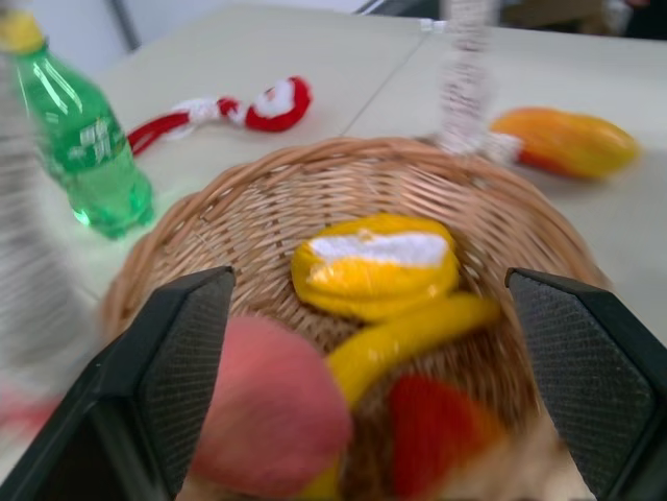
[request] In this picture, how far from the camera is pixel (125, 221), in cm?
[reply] ~33.1 centimetres
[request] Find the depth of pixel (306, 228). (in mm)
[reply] ~258 millimetres
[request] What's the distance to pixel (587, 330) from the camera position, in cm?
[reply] ~7.2 centimetres
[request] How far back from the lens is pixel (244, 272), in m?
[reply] ~0.253 metres
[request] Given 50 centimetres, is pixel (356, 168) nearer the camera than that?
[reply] yes
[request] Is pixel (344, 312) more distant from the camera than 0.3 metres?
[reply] no
